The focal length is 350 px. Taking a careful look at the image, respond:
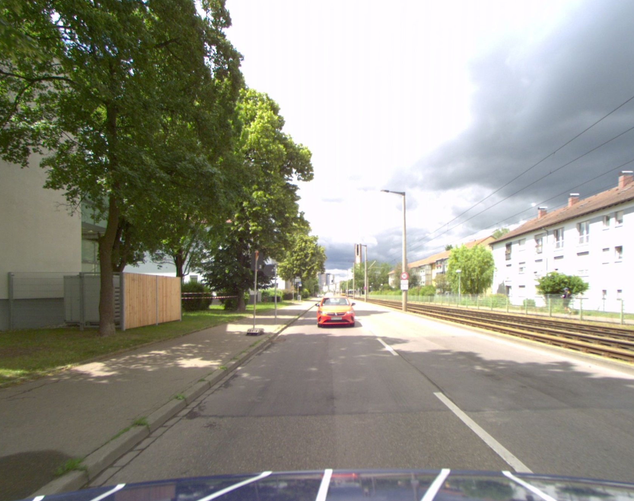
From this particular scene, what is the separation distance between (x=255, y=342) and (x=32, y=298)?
818 cm

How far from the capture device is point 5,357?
7.78 m

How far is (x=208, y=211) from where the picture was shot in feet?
26.9

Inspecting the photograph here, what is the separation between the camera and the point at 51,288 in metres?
13.3

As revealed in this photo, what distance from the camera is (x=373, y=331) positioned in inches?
574

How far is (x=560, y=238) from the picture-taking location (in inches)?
1394

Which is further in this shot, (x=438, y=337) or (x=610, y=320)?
(x=610, y=320)

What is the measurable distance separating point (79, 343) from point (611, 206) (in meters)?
35.0

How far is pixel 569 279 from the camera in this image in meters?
26.6

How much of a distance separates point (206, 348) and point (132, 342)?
222 cm

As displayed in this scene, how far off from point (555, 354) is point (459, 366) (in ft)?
9.82

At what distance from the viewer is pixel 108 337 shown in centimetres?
996

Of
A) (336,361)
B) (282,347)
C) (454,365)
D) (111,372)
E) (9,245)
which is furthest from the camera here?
(9,245)

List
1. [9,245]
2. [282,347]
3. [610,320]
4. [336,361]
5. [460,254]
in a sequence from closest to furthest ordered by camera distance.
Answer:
[336,361] < [282,347] < [9,245] < [610,320] < [460,254]

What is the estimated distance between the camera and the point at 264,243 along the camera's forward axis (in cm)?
2630

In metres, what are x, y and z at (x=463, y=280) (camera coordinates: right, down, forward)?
(19.14, 3.99, 44.32)

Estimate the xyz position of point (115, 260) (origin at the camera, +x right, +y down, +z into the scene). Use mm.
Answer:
(-5819, 349, 10286)

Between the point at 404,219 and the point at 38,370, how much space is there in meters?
25.2

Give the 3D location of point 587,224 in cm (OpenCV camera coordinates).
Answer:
(2408, -223, 3046)

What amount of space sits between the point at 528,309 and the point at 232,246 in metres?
23.5

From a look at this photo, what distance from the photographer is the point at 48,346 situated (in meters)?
9.13

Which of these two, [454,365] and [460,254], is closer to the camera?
[454,365]

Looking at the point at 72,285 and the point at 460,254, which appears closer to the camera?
the point at 72,285
